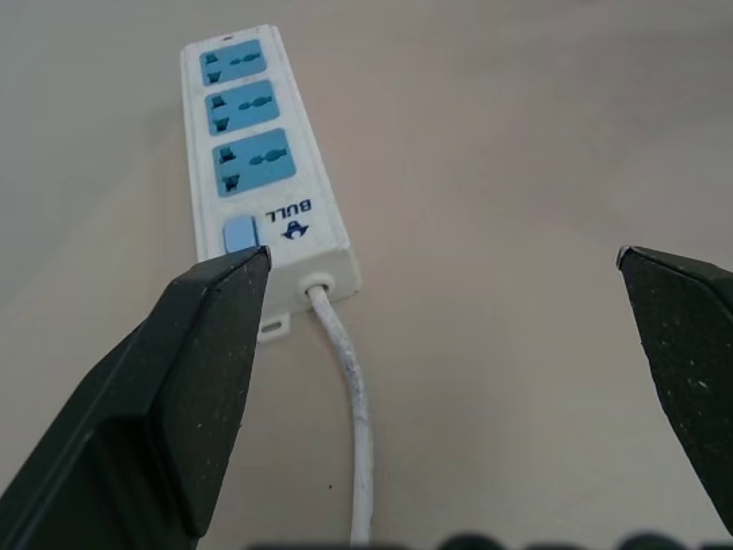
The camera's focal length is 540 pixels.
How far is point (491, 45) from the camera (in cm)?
33.2
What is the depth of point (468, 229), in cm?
24.1
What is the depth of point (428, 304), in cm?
21.9
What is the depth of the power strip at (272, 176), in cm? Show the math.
Physical span ≈ 5.7 cm
Opposite edges: (193, 204), (321, 160)
Span in pixels = √((321 - 193)² + (204 - 160)²) = 135 px
Distance from the camera = focal length × physical span / span in pixels = 540 × 5.7 / 135 = 22.8 cm
